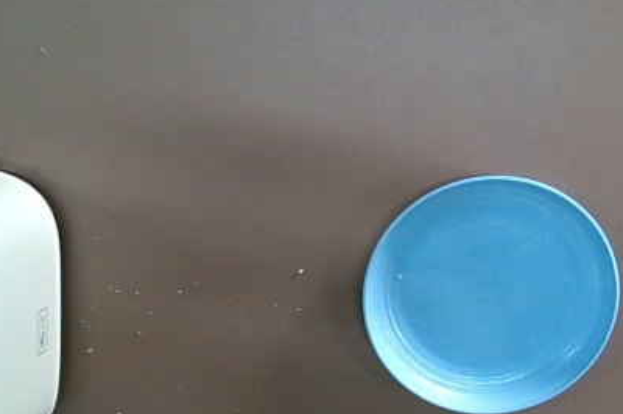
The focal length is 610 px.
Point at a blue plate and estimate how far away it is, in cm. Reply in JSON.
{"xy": [492, 279], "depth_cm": 48.5}
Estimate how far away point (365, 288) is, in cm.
47.3
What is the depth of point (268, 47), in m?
0.45
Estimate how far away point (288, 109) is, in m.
0.46
